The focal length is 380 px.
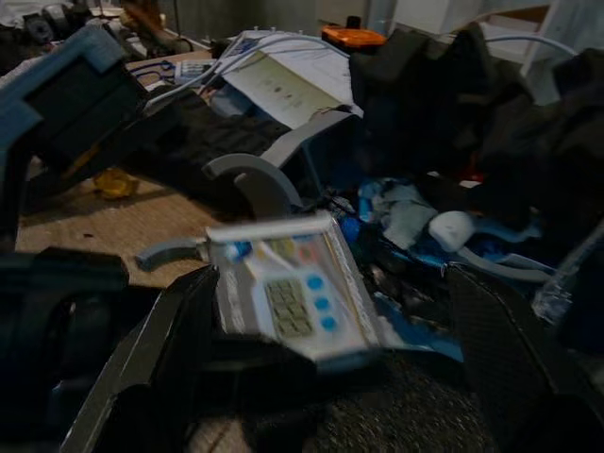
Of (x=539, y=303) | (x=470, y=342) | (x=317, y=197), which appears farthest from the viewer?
(x=317, y=197)

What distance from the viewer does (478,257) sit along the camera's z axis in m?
0.19

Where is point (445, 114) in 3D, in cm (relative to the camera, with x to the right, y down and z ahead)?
(7.6, -5.8, 20.5)

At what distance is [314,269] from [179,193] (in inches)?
6.91

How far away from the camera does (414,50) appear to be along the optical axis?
0.19 meters

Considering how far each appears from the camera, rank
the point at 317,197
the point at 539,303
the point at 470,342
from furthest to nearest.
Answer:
the point at 317,197 > the point at 539,303 > the point at 470,342

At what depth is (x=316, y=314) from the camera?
150 mm

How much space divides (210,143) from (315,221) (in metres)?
0.15

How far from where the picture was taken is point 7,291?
0.10 m

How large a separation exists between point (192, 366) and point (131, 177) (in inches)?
10.40

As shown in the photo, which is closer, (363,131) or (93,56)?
(93,56)

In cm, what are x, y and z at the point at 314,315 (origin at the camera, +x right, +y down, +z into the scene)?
(0.4, 3.6, 14.9)

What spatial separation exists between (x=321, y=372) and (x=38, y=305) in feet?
0.29

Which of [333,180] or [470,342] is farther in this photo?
[333,180]

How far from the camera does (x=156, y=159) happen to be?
0.965ft

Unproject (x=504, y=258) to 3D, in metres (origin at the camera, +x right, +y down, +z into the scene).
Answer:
(0.098, 0.017, 0.188)

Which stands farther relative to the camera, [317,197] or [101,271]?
[317,197]

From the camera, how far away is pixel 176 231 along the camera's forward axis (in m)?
0.27

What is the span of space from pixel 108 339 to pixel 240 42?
32.0 centimetres

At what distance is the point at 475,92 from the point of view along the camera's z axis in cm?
19.6

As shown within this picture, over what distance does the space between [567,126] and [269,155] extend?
6.12 inches

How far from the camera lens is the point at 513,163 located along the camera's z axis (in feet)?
0.61

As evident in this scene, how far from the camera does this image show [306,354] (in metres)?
0.14
